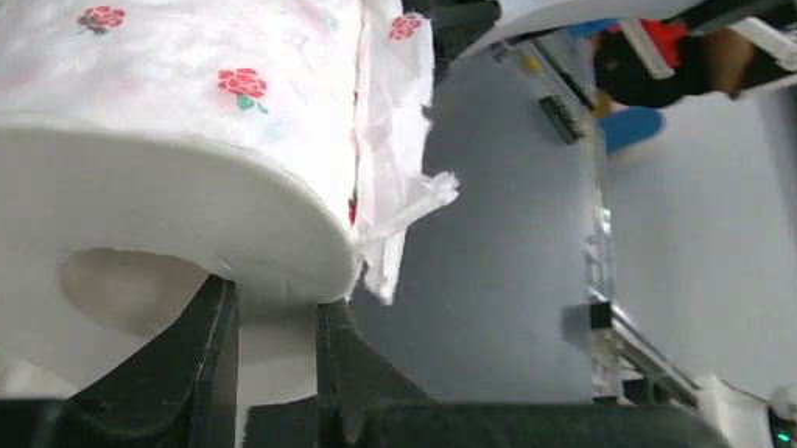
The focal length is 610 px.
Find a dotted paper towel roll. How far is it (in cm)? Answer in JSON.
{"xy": [143, 139], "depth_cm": 10.2}
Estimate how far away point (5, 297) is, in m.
0.142
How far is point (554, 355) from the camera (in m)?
0.618
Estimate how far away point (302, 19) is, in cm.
14.3
